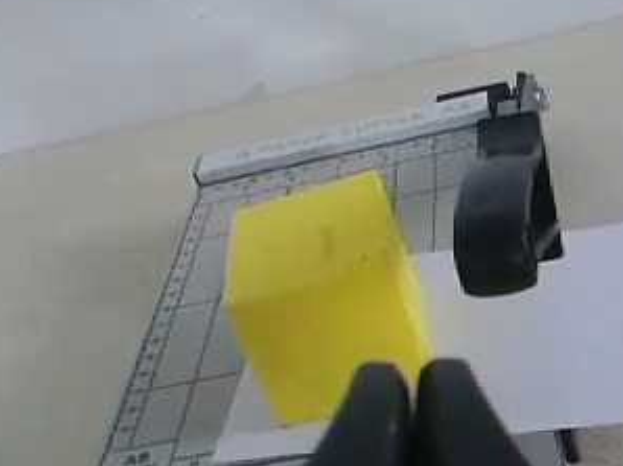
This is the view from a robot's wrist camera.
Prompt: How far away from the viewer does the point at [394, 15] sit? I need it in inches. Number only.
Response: 25.7

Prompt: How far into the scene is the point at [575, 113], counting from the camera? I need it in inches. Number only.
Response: 22.1

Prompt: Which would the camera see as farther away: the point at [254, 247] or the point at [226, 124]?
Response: point at [226, 124]

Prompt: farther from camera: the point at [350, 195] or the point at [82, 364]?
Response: point at [82, 364]

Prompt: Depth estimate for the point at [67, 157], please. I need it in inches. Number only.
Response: 28.8

